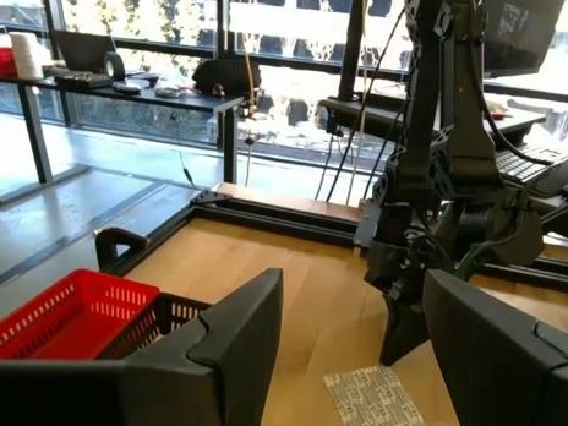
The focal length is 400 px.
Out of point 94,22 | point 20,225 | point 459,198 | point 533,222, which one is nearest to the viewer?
point 533,222

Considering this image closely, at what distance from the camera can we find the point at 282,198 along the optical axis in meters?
0.83

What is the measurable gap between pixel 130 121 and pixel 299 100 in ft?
4.93

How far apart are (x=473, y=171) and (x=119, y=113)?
141.78 inches

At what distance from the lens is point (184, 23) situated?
10.597ft

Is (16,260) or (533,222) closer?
(533,222)

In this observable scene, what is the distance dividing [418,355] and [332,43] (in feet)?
9.48

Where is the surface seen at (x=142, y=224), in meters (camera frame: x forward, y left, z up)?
(2.366, 0.814, -0.069)

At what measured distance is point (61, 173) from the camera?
297.1 centimetres

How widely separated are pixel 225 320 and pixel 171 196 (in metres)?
2.75

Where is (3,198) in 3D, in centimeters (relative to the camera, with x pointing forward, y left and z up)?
(250.9, 168.5, 8.3)

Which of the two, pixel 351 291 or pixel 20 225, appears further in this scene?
pixel 20 225

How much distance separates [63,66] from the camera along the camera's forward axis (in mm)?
2346

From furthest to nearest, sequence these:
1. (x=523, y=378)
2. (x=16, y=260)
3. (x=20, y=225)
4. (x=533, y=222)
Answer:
(x=20, y=225) → (x=16, y=260) → (x=533, y=222) → (x=523, y=378)

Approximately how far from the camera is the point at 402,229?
639 mm

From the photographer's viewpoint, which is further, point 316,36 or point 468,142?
point 316,36

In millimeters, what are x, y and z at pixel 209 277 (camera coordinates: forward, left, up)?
(587, 107, -94)

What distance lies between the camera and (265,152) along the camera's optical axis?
339.6cm

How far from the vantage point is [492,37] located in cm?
80.3

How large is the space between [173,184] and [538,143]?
235.5 cm

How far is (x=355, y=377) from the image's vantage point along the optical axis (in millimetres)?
431

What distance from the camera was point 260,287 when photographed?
9.1cm

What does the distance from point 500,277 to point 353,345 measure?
313 mm
